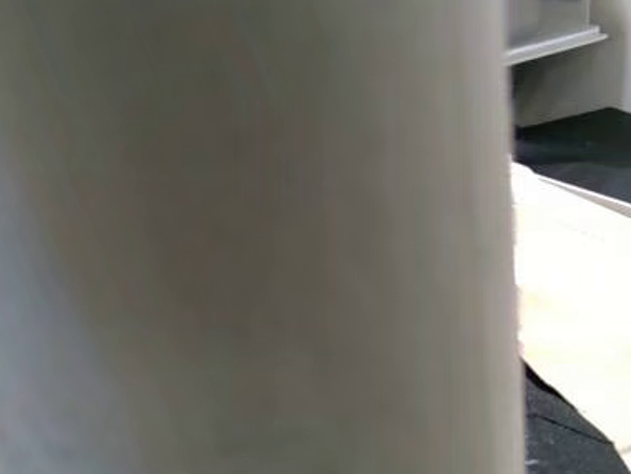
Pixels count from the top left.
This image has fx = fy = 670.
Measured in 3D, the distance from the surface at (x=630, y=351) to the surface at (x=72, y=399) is 29 centimetres.
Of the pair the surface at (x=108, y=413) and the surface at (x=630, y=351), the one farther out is the surface at (x=630, y=351).
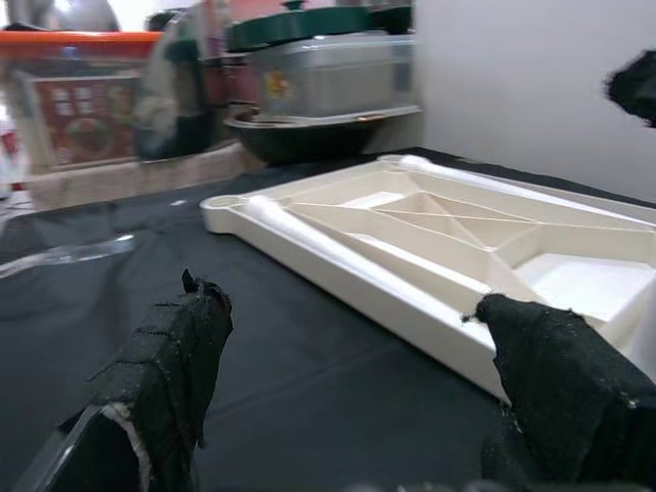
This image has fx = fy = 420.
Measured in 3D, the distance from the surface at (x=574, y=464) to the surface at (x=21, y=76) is 102 centimetres.
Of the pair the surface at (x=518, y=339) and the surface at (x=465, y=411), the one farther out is the surface at (x=465, y=411).
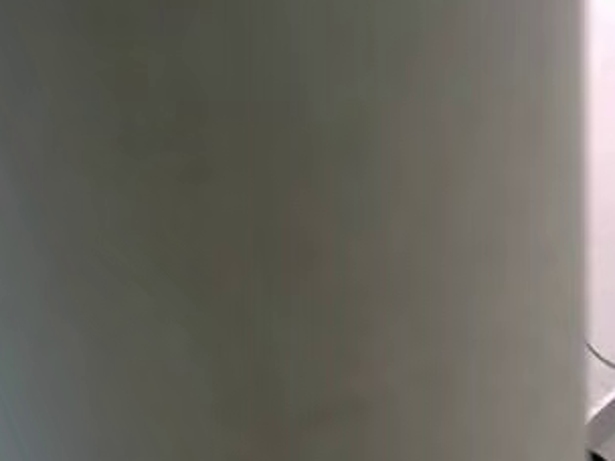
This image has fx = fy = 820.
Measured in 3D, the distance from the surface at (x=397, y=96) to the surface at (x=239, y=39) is 1 centimetre.
